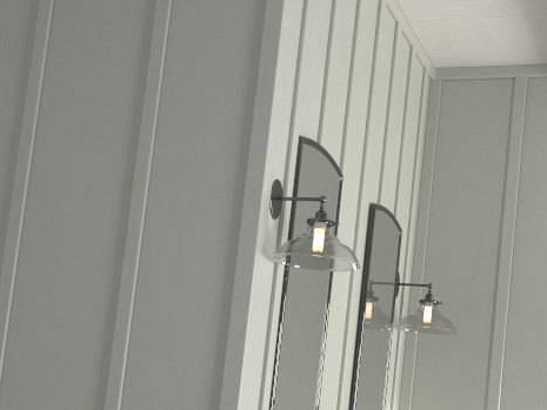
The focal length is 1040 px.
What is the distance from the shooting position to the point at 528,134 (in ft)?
14.3

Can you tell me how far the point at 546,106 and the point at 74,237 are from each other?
2257 millimetres

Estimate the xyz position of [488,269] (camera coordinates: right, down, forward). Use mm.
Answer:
(866, 266, 4292)

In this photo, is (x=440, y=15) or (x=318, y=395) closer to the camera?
(x=318, y=395)

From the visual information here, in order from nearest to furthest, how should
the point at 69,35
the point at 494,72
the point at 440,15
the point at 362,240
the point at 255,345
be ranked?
the point at 255,345 < the point at 69,35 < the point at 362,240 < the point at 440,15 < the point at 494,72

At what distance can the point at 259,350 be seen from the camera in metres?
2.78

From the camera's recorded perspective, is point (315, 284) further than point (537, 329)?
No

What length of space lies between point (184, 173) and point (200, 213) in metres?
0.13

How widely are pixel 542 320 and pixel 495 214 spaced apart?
472 millimetres

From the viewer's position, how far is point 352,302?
354cm

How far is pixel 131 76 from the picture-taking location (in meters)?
2.99

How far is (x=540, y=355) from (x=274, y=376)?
65.5 inches

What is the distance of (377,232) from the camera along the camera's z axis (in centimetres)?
379

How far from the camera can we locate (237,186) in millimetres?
2795

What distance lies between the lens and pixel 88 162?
9.76ft

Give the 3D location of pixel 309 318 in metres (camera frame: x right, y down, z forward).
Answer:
(0.11, 0.34, 3.12)

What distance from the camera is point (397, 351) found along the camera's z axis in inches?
164

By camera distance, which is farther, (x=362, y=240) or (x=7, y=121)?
(x=362, y=240)

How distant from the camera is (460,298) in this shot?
430 centimetres

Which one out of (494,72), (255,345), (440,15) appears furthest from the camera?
(494,72)

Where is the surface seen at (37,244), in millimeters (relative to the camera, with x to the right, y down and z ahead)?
(-685, 114, 2973)

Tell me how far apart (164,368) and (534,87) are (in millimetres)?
2332

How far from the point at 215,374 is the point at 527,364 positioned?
187cm
